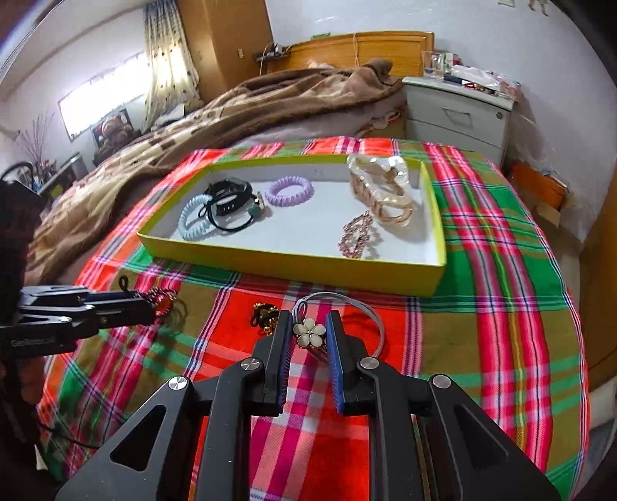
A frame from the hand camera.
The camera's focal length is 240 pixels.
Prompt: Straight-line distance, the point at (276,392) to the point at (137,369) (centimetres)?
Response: 14.5 cm

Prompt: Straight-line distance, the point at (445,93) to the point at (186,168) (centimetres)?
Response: 79.5 cm

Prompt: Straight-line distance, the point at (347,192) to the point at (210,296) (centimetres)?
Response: 16.9 cm

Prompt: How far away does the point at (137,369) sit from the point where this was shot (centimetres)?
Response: 13.5 cm

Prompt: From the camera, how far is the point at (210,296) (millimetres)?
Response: 174 mm

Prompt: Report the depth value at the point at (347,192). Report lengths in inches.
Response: 9.5 in

